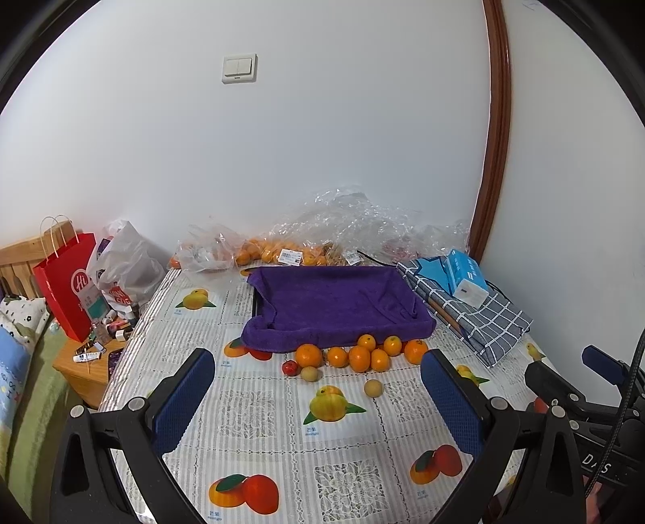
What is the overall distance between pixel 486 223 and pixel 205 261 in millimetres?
873

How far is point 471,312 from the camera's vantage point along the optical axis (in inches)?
19.27

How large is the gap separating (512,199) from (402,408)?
725 mm

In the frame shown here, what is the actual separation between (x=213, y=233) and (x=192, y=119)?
351 millimetres

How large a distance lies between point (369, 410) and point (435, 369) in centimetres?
26.1

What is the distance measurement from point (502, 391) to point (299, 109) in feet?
2.53

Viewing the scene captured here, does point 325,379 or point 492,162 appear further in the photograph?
point 492,162

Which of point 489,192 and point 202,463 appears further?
point 489,192

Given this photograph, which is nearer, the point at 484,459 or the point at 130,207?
the point at 484,459

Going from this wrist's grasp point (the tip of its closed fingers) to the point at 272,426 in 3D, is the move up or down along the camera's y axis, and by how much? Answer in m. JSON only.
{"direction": "down", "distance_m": 0.155}

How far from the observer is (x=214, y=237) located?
1.543 feet

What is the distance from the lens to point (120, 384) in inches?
10.90

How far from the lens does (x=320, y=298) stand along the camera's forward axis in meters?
0.52

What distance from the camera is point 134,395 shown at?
0.883 feet

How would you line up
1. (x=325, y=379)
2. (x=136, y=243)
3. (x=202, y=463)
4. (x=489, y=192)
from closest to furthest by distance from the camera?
(x=202, y=463), (x=325, y=379), (x=136, y=243), (x=489, y=192)

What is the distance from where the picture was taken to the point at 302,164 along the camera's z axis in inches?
23.94

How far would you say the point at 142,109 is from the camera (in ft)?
1.41

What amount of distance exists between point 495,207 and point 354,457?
836 mm

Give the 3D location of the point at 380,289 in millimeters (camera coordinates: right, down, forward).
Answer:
(140, 21, 548)

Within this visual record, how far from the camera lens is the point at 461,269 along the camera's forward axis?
519 mm

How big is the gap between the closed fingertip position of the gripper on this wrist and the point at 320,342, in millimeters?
273

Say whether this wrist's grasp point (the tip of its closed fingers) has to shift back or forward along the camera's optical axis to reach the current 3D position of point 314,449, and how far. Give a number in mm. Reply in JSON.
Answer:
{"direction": "forward", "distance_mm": 126}

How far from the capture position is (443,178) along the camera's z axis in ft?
2.18

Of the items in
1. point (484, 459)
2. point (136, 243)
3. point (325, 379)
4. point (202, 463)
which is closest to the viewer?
point (484, 459)

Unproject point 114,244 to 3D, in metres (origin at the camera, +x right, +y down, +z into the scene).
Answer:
(-0.508, -0.088, 0.458)

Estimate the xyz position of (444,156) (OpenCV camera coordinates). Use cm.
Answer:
(38.8, -38.3, 62.6)

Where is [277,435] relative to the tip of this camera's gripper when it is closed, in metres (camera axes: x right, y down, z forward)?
(-0.053, 0.163, 0.139)
